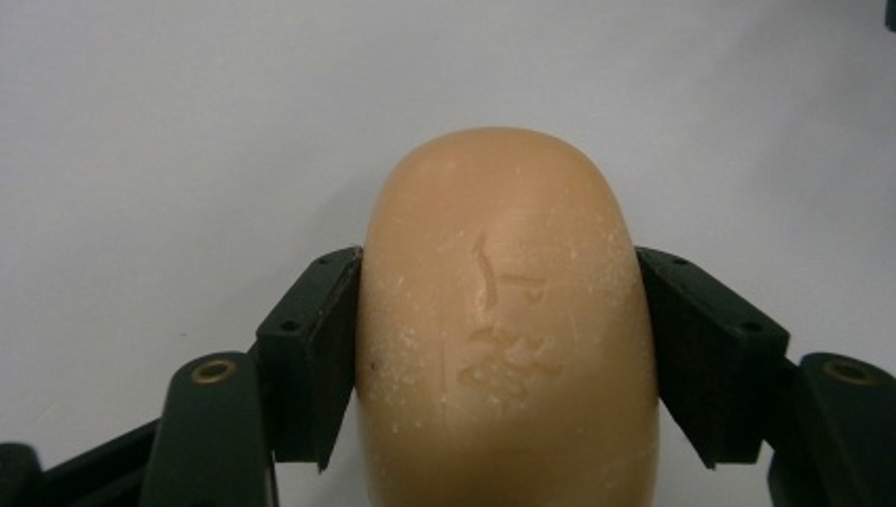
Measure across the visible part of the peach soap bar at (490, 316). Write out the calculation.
True size ≈ 5.1 cm
Opposite edges: (360, 316), (647, 316)
Size in pixels = 647 − 360 = 287 px
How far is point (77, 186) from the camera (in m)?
0.15
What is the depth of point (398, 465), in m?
0.07
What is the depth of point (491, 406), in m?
0.07
